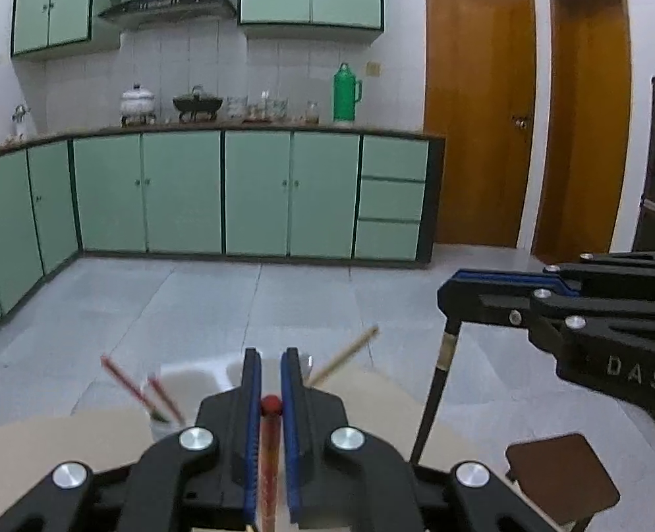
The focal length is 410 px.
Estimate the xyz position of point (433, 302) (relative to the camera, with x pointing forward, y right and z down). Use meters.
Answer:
(1.976, 0.534, 0.180)

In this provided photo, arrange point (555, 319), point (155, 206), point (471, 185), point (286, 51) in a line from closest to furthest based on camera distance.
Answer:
point (555, 319), point (155, 206), point (286, 51), point (471, 185)

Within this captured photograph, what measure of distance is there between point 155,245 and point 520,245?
2.62m

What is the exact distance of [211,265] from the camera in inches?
87.27

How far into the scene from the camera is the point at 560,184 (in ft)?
8.47

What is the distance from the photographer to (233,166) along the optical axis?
2.06m

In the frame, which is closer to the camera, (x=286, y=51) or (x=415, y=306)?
(x=415, y=306)

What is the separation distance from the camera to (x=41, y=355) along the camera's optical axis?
1238 mm

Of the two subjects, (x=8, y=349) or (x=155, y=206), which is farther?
(x=155, y=206)

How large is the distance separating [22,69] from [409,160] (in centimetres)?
256.7

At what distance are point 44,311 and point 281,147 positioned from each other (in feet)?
4.76

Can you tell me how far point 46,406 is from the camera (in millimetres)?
1009

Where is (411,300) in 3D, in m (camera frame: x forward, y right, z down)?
(1.970, 0.417, 0.169)

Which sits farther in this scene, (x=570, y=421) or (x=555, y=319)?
(x=570, y=421)

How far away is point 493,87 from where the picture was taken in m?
2.49

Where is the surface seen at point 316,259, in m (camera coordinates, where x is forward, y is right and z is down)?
(2.296, -0.061, -0.036)

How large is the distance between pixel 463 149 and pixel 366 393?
2504 mm

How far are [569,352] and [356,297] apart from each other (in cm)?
185.8

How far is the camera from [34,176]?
1.61 metres

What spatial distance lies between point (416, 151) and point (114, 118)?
1.99 metres

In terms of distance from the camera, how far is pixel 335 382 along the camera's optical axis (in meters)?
0.54

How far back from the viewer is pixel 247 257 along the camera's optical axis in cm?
230.2

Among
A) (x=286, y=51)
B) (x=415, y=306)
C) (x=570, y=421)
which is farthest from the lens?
(x=286, y=51)
